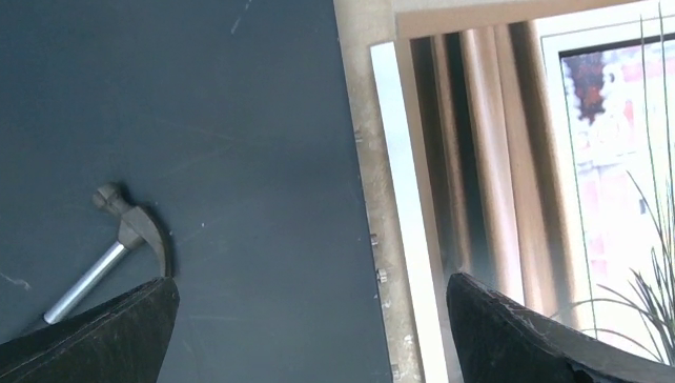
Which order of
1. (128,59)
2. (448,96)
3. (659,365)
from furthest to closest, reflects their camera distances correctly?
(448,96) → (128,59) → (659,365)

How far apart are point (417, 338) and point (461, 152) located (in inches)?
5.31

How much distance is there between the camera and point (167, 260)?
264 millimetres

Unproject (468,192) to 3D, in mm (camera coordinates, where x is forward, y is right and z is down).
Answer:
(316, 91, 1)

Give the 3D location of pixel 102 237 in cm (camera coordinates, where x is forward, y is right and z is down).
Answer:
(26.9, -14.1, 2.8)

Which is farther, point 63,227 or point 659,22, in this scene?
point 659,22

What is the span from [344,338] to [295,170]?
107 mm

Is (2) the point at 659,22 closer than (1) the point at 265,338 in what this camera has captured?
No

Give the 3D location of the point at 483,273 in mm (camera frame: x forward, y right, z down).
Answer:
(319, 103, 58)

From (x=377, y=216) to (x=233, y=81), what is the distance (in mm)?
131

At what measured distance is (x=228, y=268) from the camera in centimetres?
27.3

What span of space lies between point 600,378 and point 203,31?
263mm

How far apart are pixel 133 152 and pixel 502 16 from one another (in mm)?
258

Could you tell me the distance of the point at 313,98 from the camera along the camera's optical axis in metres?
0.27

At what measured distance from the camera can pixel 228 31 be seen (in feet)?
0.88

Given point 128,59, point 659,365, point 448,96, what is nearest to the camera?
point 659,365

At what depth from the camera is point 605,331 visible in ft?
1.07

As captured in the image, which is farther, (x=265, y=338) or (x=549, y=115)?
(x=549, y=115)

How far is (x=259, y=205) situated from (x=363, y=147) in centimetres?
8.8

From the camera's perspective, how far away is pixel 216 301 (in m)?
0.27

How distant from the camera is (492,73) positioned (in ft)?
1.03

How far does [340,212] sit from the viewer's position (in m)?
0.27

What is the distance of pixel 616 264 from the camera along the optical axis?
1.062 feet
